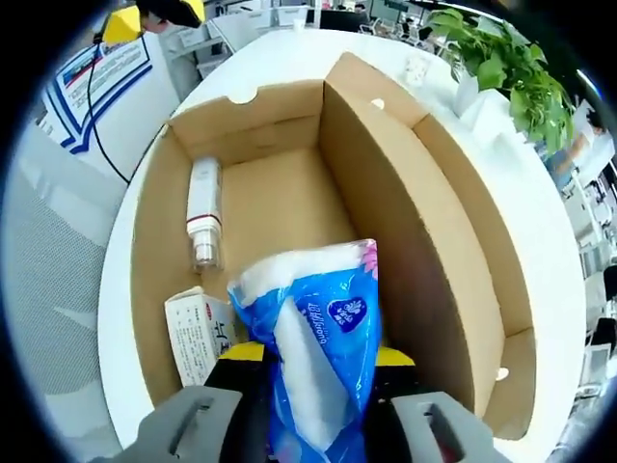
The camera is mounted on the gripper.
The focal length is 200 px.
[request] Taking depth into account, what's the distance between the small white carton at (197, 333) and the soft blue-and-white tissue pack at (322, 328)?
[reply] 6.8 cm
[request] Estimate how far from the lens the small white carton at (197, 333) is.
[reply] Looks like 8.9 cm.
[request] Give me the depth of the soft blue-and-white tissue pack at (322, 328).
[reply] Its depth is about 8.1 cm.
